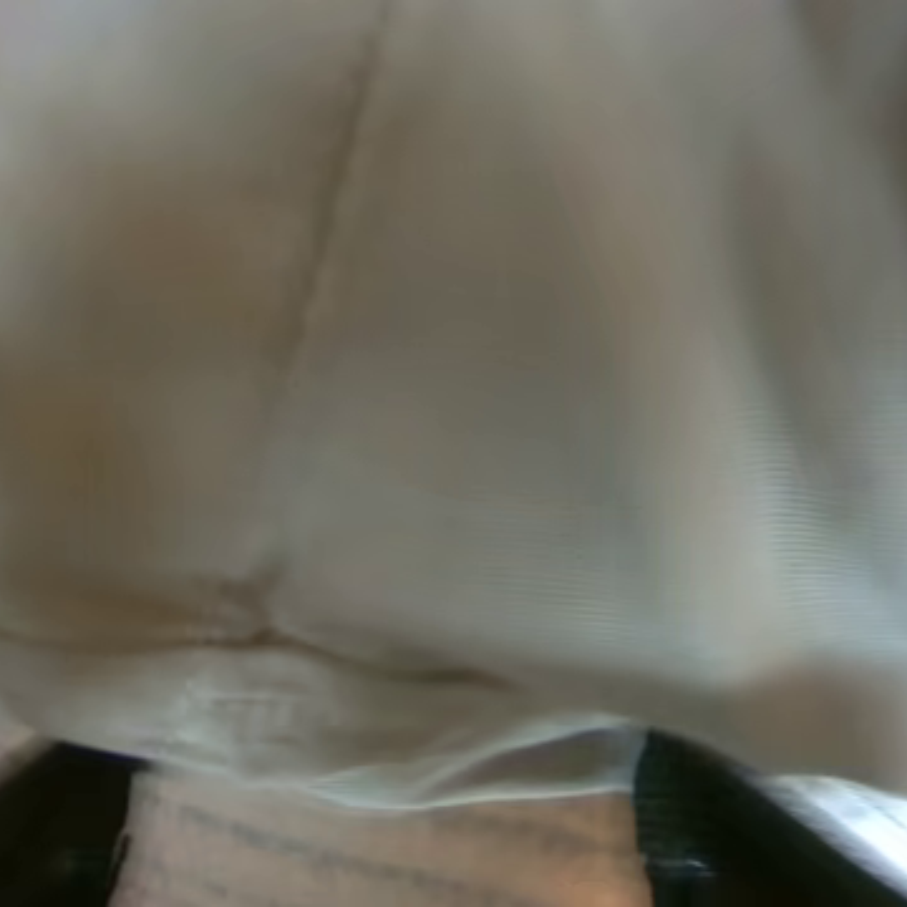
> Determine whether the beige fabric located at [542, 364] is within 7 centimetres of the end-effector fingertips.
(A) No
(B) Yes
(B) Yes
